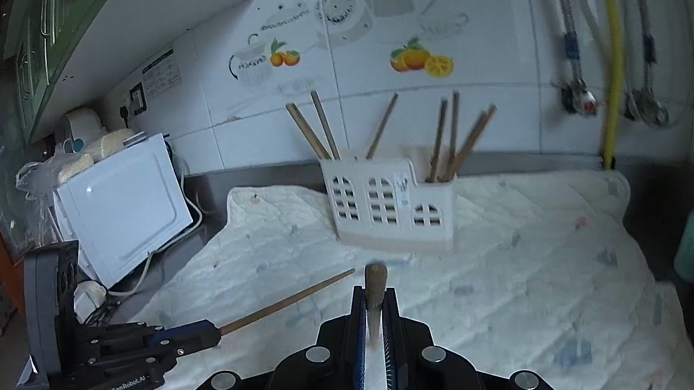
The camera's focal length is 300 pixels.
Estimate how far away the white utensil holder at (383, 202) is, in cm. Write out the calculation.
Physical span ≈ 15.3 cm
Edges: (387, 150), (388, 251)
Span in the image = √((388 − 387)² + (251 − 150)²) = 101 px
Depth = focal length × physical span ÷ span in the image = 300 × 15.3 ÷ 101 = 45.4 cm
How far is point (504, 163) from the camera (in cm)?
44.2
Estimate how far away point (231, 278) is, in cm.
44.7
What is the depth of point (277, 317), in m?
0.36
